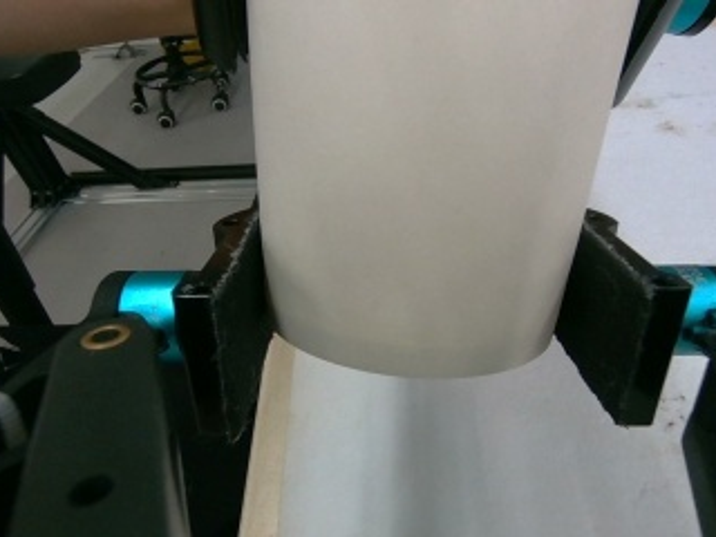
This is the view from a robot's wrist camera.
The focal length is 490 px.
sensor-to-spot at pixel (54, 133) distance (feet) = 5
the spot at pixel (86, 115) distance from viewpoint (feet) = 7
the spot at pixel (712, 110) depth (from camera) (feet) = 1
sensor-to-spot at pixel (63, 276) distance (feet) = 4
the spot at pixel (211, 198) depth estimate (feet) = 5
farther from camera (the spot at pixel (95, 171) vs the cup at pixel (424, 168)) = spot at pixel (95, 171)
